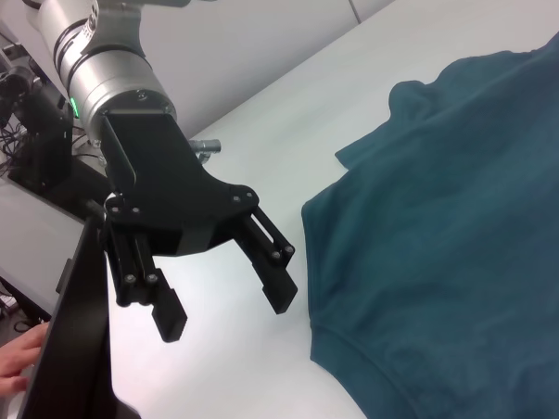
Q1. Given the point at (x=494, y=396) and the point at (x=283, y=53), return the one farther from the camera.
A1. the point at (x=283, y=53)

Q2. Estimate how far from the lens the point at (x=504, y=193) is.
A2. 0.385 m

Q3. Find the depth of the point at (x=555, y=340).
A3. 0.289 m

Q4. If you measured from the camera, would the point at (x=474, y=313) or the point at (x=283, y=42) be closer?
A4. the point at (x=474, y=313)

